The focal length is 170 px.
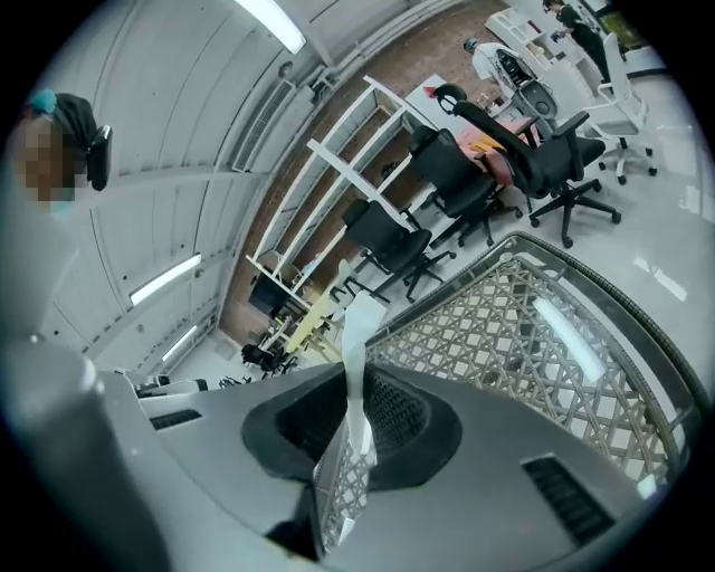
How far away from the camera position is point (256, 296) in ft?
10.38

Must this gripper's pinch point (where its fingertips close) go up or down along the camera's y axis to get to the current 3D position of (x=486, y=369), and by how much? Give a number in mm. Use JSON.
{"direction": "down", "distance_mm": 86}

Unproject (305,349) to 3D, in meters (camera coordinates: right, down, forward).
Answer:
(-1.165, 1.508, 3.581)

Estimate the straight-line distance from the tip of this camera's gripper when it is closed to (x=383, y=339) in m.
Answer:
0.43

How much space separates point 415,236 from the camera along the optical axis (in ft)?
5.11

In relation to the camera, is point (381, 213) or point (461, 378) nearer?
point (461, 378)

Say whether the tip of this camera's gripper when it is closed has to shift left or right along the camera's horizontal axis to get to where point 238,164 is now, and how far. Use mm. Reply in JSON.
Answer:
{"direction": "left", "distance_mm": 1514}

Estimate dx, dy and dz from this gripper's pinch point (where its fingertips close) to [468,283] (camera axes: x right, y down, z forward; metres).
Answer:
(0.281, -0.051, 0.266)

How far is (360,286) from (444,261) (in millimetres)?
948

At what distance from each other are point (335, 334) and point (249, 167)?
2.85 metres

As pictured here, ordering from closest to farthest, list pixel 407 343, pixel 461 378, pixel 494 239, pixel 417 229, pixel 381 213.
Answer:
pixel 461 378 → pixel 407 343 → pixel 494 239 → pixel 381 213 → pixel 417 229

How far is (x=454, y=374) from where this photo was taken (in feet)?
0.84

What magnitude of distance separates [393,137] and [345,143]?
672 mm

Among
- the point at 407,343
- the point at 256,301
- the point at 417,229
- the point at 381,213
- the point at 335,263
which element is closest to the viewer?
the point at 407,343

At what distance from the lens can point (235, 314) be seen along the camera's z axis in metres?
4.38

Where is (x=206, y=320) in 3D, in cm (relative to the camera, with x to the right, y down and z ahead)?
(-463.8, 116.3, 411.5)

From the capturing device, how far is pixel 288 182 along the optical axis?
2419mm

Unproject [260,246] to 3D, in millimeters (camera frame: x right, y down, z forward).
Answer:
(-1482, -553, 2372)

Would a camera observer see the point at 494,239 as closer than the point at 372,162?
Yes

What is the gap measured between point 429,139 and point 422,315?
179.1 cm

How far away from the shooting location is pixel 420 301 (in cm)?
46.2

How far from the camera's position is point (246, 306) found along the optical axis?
4.08 meters

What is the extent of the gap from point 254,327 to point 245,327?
445 mm

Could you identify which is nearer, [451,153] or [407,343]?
[407,343]

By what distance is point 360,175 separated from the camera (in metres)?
1.83

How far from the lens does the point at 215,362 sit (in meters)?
4.26

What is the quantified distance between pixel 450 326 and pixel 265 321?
476.5 cm
